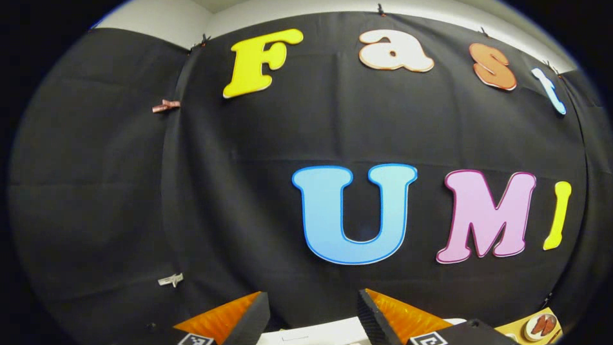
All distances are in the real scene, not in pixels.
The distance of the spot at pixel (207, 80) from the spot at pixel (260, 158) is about 45.4 cm.
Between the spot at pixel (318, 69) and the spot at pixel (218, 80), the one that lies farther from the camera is the spot at pixel (218, 80).
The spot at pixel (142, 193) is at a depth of 53.4 cm.
